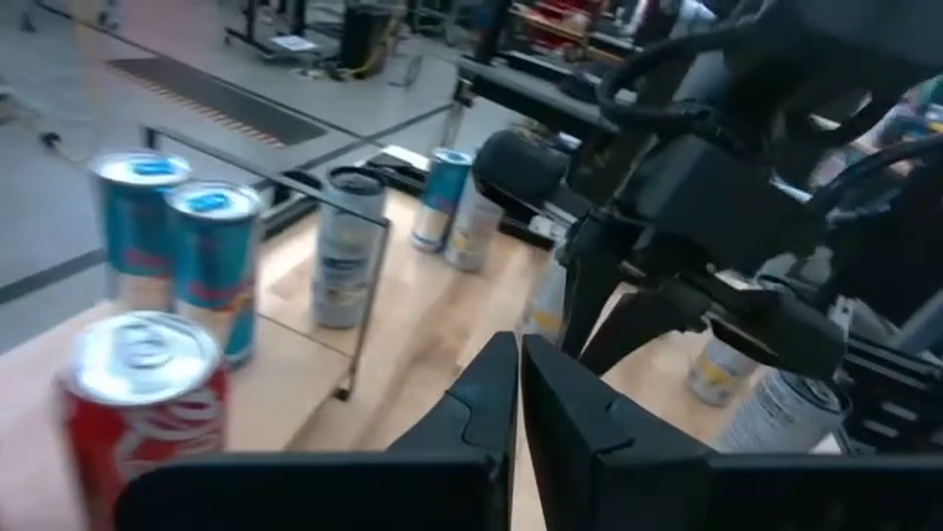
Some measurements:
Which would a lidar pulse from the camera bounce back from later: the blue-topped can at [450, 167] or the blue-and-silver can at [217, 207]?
The blue-topped can
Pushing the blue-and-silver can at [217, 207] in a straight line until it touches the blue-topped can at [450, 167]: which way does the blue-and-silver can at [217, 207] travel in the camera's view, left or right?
Right
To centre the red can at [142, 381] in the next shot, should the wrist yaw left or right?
Left
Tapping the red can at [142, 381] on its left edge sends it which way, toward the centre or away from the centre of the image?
Toward the centre
